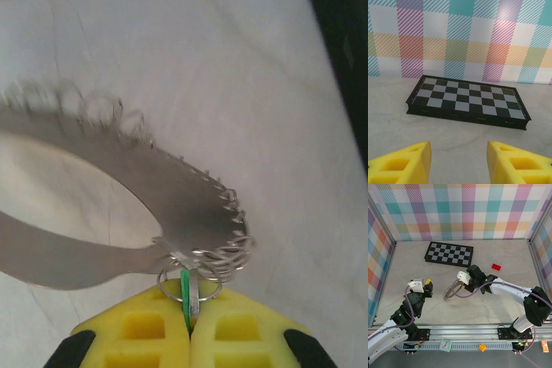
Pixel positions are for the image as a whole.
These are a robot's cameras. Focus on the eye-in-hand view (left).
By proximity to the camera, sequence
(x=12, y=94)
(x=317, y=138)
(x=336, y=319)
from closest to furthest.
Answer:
(x=12, y=94) → (x=336, y=319) → (x=317, y=138)

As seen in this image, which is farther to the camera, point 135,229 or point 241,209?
point 241,209

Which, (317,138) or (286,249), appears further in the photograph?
(317,138)

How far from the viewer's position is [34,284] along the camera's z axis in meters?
0.179

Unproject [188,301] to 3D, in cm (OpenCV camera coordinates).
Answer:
(0.1, 2.9, 7.5)

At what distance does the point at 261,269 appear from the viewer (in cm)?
21.4

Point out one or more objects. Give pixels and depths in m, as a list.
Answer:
- green key [186, 290]: 0.079 m

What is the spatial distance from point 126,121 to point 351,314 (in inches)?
8.55

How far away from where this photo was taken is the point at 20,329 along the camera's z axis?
172mm

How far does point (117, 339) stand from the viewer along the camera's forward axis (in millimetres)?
62

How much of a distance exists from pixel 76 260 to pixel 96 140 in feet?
0.263

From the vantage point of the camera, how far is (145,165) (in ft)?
0.678

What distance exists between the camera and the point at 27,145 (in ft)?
0.635

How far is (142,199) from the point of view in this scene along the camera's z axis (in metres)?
0.203

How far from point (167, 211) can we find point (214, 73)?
0.117 metres

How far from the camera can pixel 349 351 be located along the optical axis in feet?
0.711

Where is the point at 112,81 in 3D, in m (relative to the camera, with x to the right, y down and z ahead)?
(-0.051, -0.073, 0.216)
